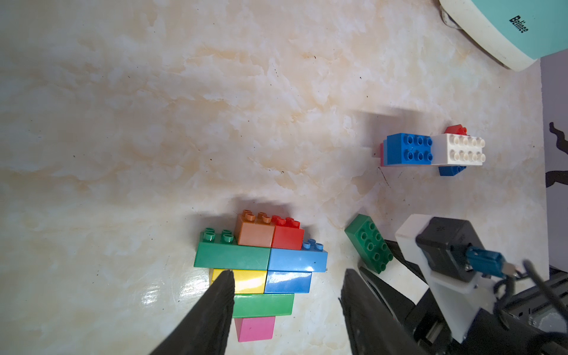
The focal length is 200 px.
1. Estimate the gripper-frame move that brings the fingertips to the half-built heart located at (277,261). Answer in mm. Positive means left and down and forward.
8, 64, 65
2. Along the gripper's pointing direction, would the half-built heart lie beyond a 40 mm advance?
yes
